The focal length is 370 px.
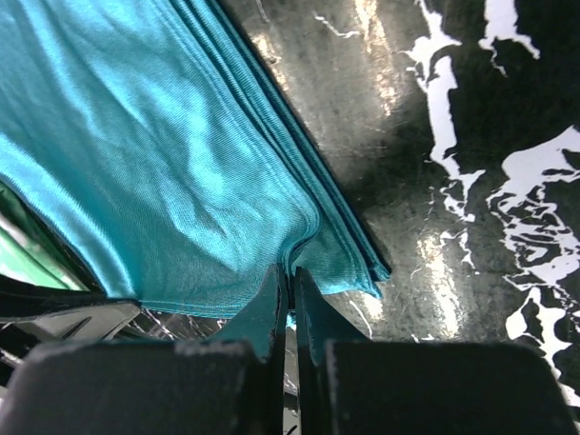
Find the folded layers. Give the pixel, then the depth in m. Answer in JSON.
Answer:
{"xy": [168, 154], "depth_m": 0.164}

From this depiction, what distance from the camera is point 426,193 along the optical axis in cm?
11.5

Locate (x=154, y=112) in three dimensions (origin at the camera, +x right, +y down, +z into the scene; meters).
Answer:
(-0.055, -0.042, 0.152)

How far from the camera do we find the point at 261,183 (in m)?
0.145

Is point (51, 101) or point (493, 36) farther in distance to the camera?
point (51, 101)

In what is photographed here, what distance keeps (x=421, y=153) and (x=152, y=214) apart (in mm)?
147

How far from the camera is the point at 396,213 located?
0.126 meters

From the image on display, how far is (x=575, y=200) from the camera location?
0.093 metres

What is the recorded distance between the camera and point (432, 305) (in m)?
0.146

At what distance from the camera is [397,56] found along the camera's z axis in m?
0.094

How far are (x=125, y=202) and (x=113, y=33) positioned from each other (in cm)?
9.5

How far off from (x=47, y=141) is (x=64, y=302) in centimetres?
13.2

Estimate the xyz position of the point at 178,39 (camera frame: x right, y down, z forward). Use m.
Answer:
(-0.037, -0.059, 0.124)

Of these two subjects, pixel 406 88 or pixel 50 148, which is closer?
pixel 406 88

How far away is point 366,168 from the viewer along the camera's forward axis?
121 mm

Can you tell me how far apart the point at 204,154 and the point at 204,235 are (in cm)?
5.1

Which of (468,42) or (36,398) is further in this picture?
(468,42)

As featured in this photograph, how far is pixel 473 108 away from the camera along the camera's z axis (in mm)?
92
